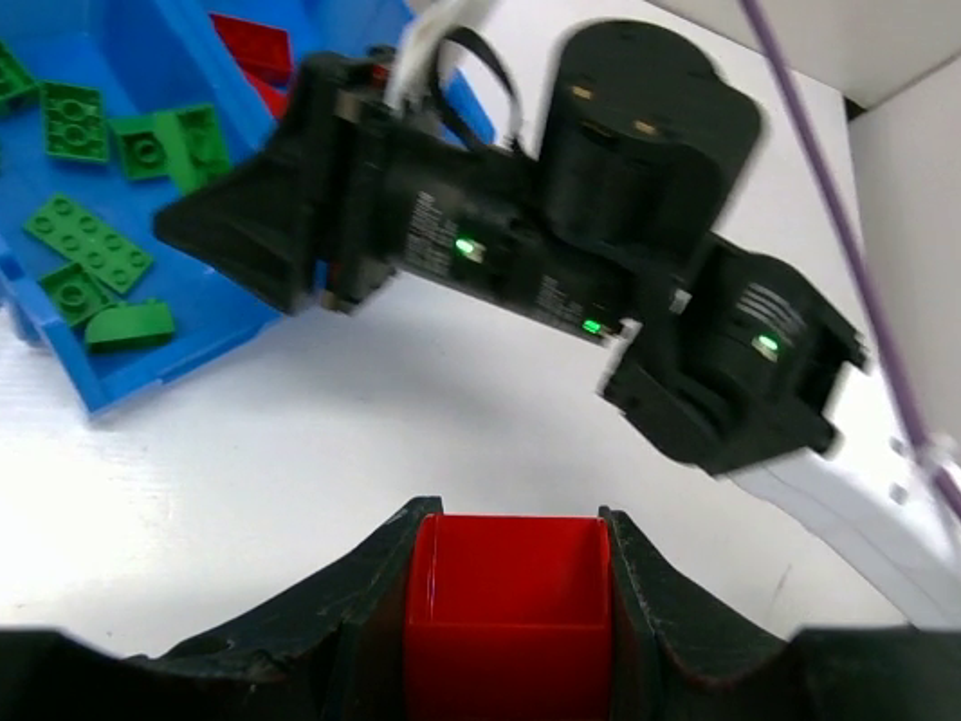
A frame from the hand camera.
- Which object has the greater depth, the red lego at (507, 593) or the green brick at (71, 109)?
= green brick
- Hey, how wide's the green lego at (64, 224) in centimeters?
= 2.9
